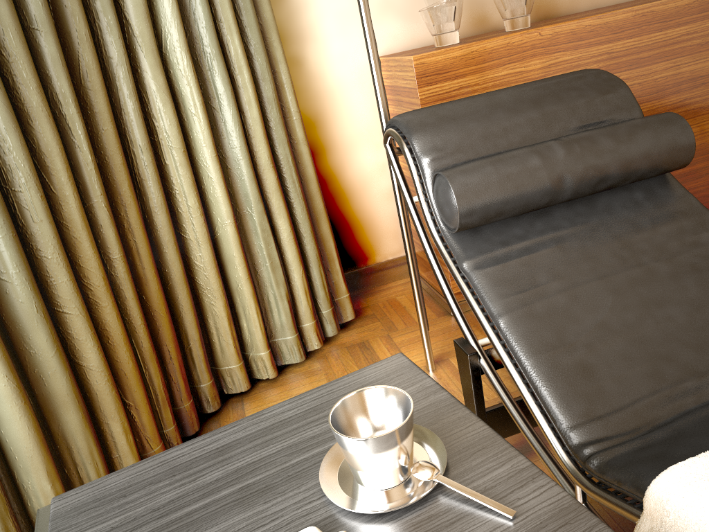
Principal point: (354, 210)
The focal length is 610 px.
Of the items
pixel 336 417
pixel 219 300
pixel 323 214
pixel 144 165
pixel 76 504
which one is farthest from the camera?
pixel 323 214

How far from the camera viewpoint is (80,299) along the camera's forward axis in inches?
53.0

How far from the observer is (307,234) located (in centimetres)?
204

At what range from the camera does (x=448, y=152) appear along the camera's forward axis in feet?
4.36

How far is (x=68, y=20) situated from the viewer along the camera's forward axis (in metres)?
1.41

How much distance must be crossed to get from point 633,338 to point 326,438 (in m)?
0.63

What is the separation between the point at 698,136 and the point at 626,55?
0.44 m

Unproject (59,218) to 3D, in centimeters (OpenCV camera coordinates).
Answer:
(-65, 2, 136)

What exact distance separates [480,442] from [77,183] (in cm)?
111

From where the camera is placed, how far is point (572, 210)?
1318 millimetres

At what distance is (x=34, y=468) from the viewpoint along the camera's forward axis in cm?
122

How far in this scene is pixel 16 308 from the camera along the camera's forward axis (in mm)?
1228

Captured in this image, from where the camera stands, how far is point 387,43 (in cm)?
230

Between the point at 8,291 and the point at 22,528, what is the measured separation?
503 millimetres

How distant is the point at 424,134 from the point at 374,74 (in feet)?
1.06

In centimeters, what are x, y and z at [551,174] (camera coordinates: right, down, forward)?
(39, -7, 122)

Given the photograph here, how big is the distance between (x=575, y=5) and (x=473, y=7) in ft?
1.47

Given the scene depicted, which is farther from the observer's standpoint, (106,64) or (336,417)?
(106,64)

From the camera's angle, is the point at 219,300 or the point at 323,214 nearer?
the point at 219,300

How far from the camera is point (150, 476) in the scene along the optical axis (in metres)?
0.78

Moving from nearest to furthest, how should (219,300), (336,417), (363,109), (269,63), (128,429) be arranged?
(336,417), (128,429), (219,300), (269,63), (363,109)

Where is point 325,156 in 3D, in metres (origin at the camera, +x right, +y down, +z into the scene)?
(-0.11, -0.21, 2.34)
